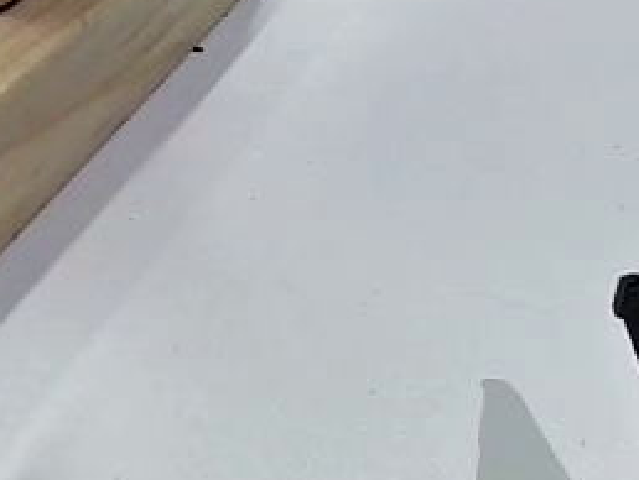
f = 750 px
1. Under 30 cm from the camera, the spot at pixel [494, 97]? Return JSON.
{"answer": true}
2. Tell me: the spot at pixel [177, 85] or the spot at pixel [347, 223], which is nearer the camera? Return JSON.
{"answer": "spot at pixel [347, 223]"}
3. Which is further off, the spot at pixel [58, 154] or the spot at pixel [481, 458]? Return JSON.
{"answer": "spot at pixel [58, 154]"}
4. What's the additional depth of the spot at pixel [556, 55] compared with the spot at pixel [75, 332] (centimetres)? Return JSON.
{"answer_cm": 5.3}
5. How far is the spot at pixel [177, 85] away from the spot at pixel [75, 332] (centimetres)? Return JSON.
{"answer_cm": 6.8}
